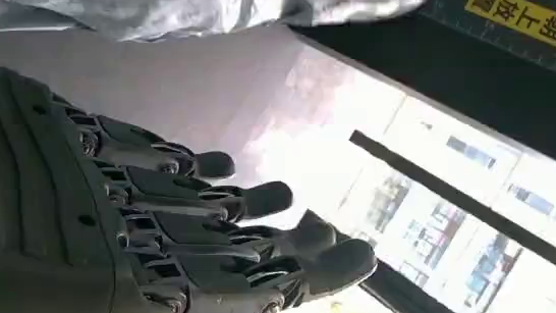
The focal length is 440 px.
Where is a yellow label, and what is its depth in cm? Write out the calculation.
Location: (548, 25)
Opposite edges: (535, 38), (547, 8)
Size in the image = sqrt((547 - 535)**2 + (38 - 8)**2) = 32 px
Actual size ~ 2.3 cm
Depth = focal length * actual size / size in the image = 440 * 2.3 / 32 = 31.6 cm
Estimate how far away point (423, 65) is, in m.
0.327
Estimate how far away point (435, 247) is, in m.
2.419
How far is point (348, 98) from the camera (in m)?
0.664
